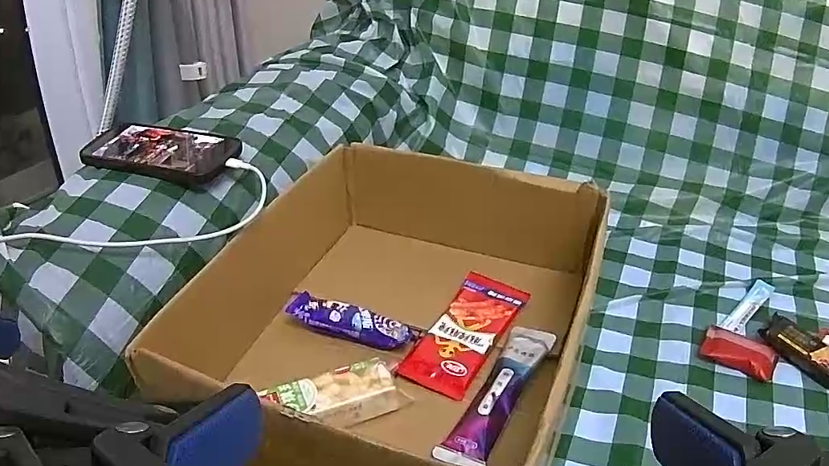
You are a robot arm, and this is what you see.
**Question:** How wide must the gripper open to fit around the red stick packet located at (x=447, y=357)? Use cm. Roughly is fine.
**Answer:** I'd put it at 5 cm.

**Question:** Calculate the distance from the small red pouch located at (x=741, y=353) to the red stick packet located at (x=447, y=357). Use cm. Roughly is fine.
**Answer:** I'd say 29 cm.

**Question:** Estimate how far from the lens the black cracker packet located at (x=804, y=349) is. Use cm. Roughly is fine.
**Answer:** That's 53 cm.

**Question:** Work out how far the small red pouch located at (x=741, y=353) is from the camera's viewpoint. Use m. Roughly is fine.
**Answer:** Roughly 0.54 m from the viewpoint.

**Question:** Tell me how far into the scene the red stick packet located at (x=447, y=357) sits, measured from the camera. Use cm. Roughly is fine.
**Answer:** The depth is 50 cm.

